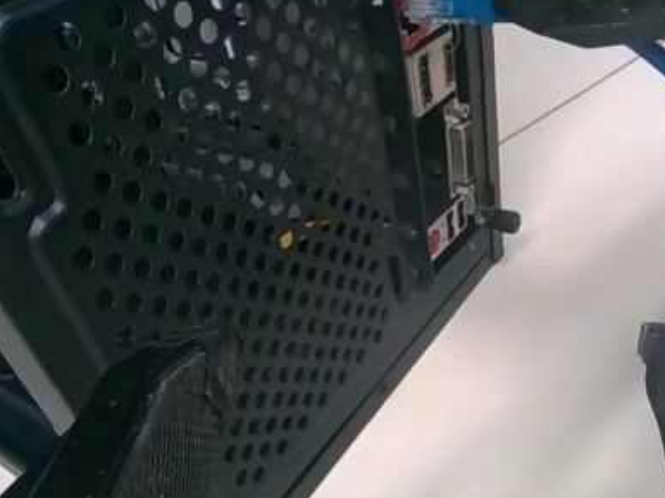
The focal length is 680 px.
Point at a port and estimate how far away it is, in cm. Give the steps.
Location: (431, 78)
Opposite edges: (429, 42), (432, 108)
Size in the image = √((432 − 429)² + (108 − 42)²) = 66 px
Real size ≈ 2.1 cm
Depth = focal length × real size / size in the image = 680 × 2.1 / 66 = 21.6 cm
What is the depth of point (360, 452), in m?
0.240
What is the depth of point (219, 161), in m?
0.155
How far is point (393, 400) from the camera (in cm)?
25.6
